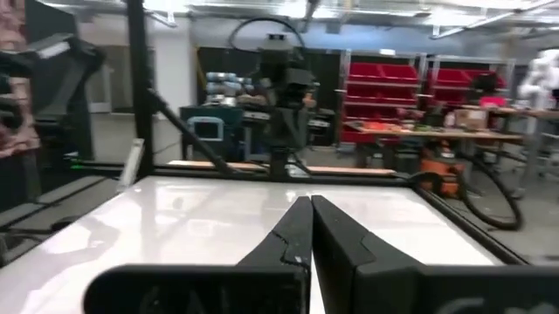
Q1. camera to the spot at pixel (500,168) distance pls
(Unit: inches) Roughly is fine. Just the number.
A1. 139

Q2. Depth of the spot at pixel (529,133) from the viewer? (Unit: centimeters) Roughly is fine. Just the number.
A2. 308

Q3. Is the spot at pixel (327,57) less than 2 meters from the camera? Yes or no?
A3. No.

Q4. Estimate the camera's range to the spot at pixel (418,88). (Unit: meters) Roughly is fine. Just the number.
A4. 4.25

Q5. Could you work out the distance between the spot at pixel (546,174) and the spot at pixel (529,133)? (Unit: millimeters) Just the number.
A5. 961

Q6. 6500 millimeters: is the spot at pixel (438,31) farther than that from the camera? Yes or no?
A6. No.

